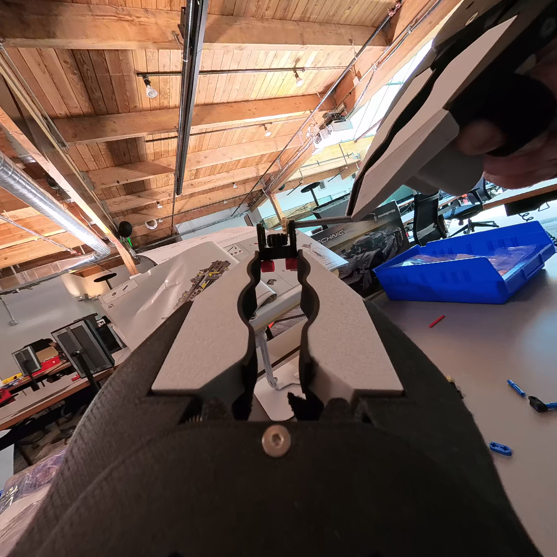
real distance the point at column 120, row 162 to the point at column 83, row 189 = 1.37m.
the point at column 121, row 128 distance from viewpoint = 3.03m.
camera-to-point at column 287, row 46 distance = 2.78m.
camera depth of the point at column 505, row 218 = 3.35m.
